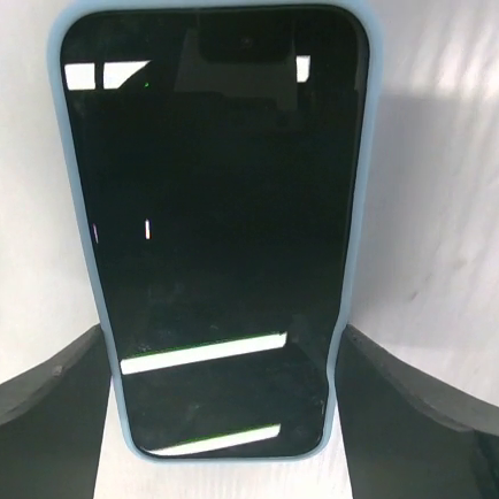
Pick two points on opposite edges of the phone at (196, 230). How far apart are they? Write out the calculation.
True span ≈ 7.5 cm
Opposite edges: (81, 230), (359, 230)
Span in pixels = 359 − 81 = 278 px
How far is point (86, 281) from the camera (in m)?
0.17
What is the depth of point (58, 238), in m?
0.16
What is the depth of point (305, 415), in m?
0.15
